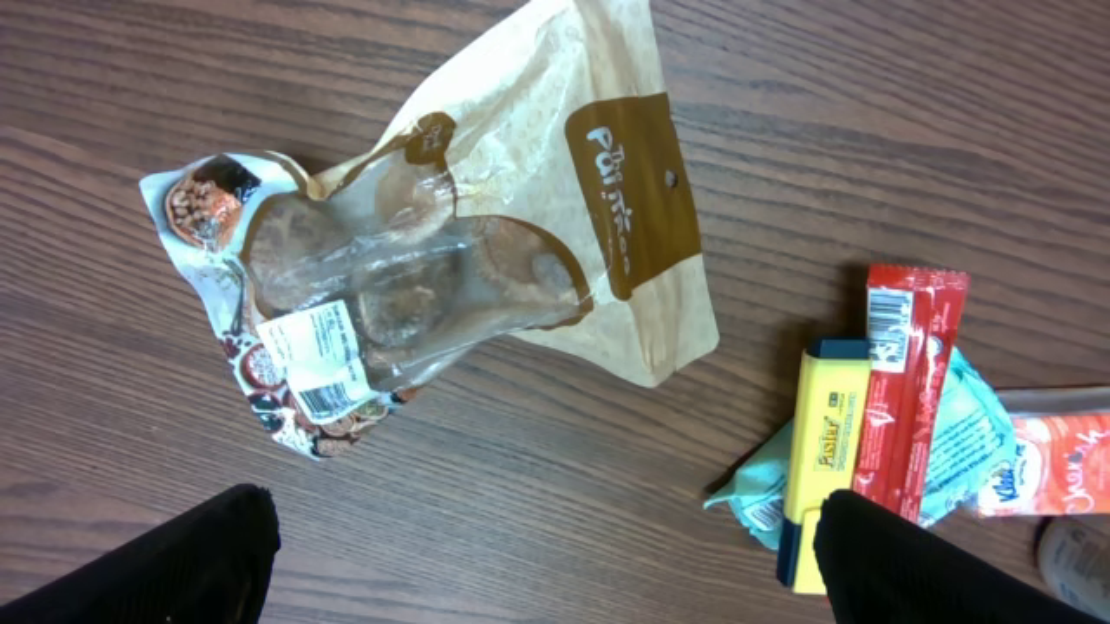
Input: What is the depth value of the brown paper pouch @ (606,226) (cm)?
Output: Close to 20.3 cm.
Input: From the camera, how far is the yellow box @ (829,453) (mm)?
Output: Approximately 227 mm.
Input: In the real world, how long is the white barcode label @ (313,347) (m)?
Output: Estimated 0.047 m.
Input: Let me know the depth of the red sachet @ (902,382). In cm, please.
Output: Estimated at 22.1 cm.
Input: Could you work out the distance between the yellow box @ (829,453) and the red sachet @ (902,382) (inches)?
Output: roughly 1.6 in
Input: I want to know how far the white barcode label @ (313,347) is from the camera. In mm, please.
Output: It's about 222 mm away.
